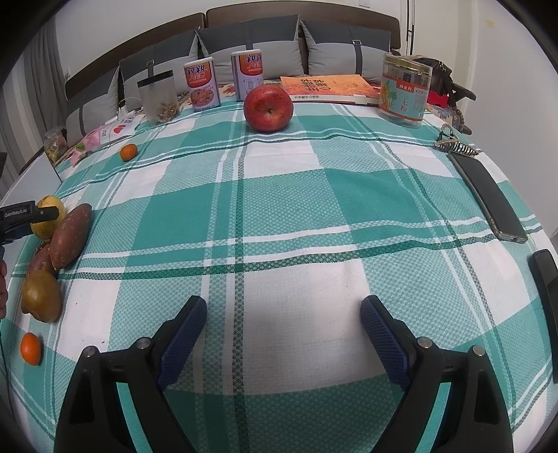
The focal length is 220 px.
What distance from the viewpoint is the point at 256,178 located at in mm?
197

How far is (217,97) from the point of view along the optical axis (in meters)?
0.373

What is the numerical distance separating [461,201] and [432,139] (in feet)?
0.558

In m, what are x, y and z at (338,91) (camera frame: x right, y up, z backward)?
(0.116, 0.306, -0.353)

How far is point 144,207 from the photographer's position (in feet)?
0.607

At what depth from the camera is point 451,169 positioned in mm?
206

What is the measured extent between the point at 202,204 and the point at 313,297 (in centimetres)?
12.4

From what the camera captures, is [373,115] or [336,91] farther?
[336,91]

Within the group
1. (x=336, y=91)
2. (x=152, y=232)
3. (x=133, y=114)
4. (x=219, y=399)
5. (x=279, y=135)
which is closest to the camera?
(x=219, y=399)

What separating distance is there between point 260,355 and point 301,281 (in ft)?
0.166

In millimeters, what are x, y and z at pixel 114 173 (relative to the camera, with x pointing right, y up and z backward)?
(-261, 104, -247)

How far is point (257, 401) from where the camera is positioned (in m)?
0.086

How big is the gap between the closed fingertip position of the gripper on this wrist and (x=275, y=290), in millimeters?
9

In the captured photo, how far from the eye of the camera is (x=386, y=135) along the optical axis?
258 millimetres

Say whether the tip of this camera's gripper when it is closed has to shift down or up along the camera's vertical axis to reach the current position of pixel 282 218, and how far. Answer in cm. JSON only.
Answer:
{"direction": "up", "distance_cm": 5.3}

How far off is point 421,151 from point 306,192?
0.195 meters

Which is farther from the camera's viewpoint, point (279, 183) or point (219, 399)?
point (279, 183)

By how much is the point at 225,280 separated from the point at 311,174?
0.126m

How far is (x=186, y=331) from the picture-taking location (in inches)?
3.31

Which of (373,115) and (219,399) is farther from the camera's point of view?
(373,115)

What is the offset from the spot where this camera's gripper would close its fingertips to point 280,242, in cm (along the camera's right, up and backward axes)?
(-0.2, 3.4, -2.0)

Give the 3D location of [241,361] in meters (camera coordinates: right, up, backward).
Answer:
(-0.022, -0.065, -0.100)

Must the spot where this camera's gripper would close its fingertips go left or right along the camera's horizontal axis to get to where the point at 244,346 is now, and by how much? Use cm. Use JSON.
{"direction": "left", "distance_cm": 2.1}

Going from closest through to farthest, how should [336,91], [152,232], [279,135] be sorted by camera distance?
[152,232] → [279,135] → [336,91]

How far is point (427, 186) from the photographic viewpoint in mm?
181

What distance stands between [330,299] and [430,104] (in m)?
1.189

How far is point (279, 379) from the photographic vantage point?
9.4 cm
